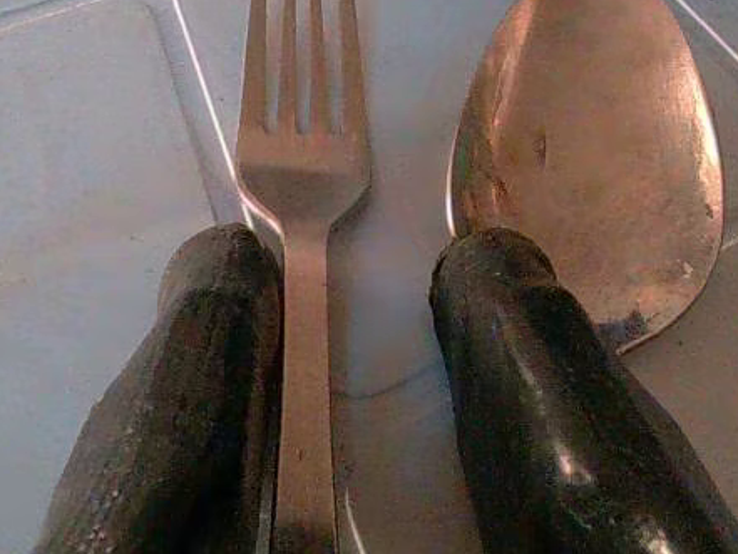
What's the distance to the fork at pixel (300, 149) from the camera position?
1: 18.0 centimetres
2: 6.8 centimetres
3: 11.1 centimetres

3

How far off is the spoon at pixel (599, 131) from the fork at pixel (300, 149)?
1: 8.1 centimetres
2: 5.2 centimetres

2

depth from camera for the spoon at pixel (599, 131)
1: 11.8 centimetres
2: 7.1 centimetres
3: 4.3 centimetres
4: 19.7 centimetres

1

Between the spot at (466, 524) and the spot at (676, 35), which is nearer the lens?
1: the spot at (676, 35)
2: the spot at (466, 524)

2

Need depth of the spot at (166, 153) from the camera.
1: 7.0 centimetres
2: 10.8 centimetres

2

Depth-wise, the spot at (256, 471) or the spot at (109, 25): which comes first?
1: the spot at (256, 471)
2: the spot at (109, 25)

1

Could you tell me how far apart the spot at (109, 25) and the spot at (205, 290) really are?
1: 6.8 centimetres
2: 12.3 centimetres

1

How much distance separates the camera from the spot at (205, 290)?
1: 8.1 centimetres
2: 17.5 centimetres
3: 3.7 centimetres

1

